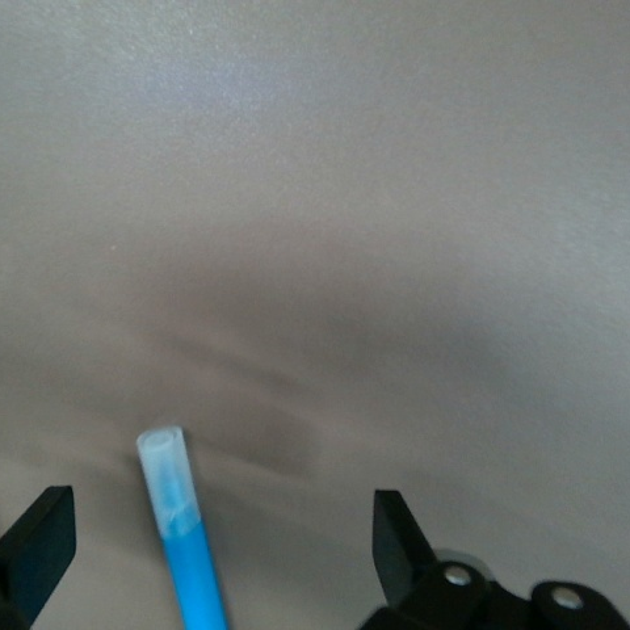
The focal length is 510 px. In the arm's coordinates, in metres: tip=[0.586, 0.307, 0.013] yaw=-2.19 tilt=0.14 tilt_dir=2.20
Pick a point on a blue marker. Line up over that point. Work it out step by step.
Blue marker: at (162, 446)
Where the gripper would land: (234, 473)
Error right in the image ≈ -0.024 m
Error up in the image ≈ 0.013 m
Image right, in the arm's axes = (cos(yaw), sin(yaw)) = (cos(-2.19), sin(-2.19)) = (-0.580, -0.814)
Image up, in the arm's axes = (-sin(yaw), cos(yaw)) = (0.814, -0.580)
Move = error right × image right + error up × image up = -0.024 × (-0.580, -0.814) + 0.013 × (0.814, -0.580) = (0.025, 0.012) m
Goal = tip + move = (0.586, 0.307) + (0.025, 0.012) = (0.611, 0.319) m
Length of the move = √(0.025² + 0.012²) = 0.028 m
Lined up before moving (within 0.02 m)? 0.028 ≥ 0.02, so no
